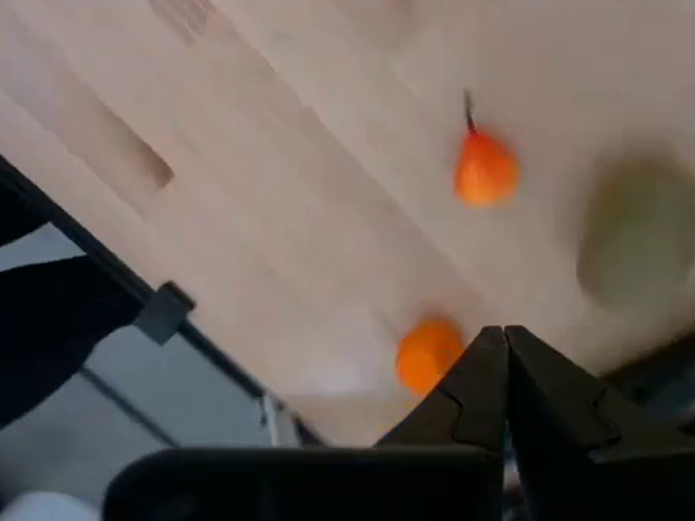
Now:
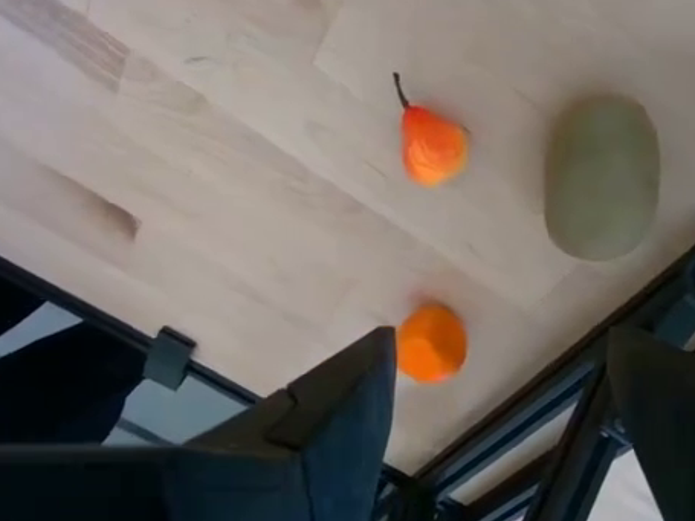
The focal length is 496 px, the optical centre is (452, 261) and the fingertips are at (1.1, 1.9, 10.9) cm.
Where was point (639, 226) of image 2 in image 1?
[667, 294]
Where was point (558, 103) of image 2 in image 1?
[616, 157]
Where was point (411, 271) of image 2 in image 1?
[429, 283]
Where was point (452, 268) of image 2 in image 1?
[471, 289]
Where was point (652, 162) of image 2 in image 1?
[694, 236]
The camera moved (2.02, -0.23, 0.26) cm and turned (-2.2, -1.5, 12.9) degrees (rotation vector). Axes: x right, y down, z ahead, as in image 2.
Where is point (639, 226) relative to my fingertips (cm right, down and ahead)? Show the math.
Match in image 1: (667, 294)
Lens distortion: small
With the camera's turn undone = (667, 294) rotated by (2.2, 1.5, -12.9) degrees = (682, 225)
Shift in x = 682 - 639 = 43 px
Pixels from centre = 682 - 452 = 230 px
Depth = (focal length × move right - pixels from centre × move ahead) / shift = (496 × 2.02 - 230 × 0.26) / 43 = (1001.92 - 59.8) / 43 = 942.12 / 43 = 21.9 cm
Right of the camera = (x - centre x) × depth / focal length = (639 - 452) × 21.9 / 496 = 8.3 cm
Down from the camera = (y - centre y) × depth / focal length = (226 - 261) × 21.9 / 496 = -1.5 cm
Offset = (right, down, depth) - fingertips = (8.3, -1.5, 21.9) - (1.1, 1.9, 10.9) = (7.2, -3.4, 11.0) cm
Would closing now pinch that exact spot? no
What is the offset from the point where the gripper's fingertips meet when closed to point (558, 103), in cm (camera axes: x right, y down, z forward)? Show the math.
Match in image 1: (616, 157)
Lens distortion: small
With the camera's turn undone = (616, 157) rotated by (2.2, 1.5, -12.9) degrees = (602, 100)
Shift in x = 602 - 558 = 44 px
Pixels from centre = 602 - 452 = 150 px
Depth = (focal length × move right - pixels from centre × move ahead) / shift = (496 × 2.02 - 150 × 0.26) / 44 = (1001.92 - 39) / 44 = 962.92 / 44 = 21.9 cm
Right of the camera = (x - centre x) × depth / focal length = (558 - 452) × 21.9 / 496 = 4.7 cm
Down from the camera = (y - centre y) × depth / focal length = (103 - 261) × 21.9 / 496 = -7.0 cm
Offset = (right, down, depth) - fingertips = (4.7, -7.0, 21.9) - (1.1, 1.9, 10.9) = (3.6, -8.9, 11.0) cm
Would closing now pinch that exact spot? no
